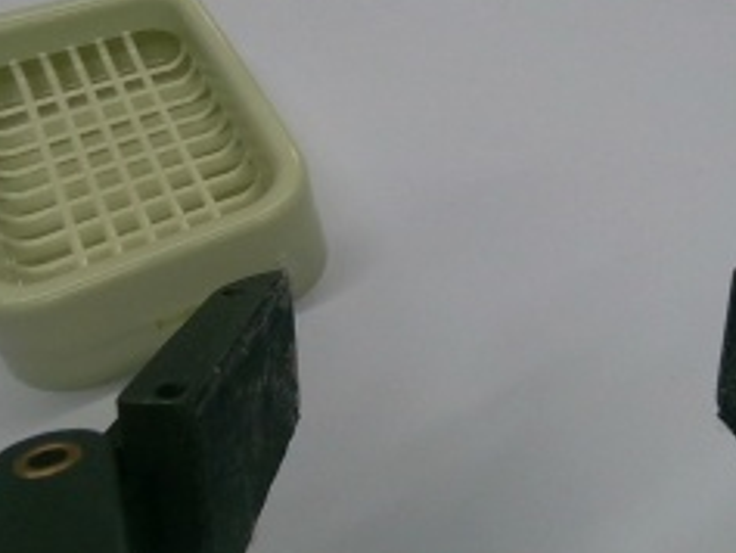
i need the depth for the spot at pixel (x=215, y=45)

About 20.7 cm

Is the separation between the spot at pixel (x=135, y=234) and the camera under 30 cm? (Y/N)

Y

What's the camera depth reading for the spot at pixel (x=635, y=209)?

About 20.2 cm

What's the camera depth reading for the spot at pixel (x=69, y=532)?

About 6.0 cm

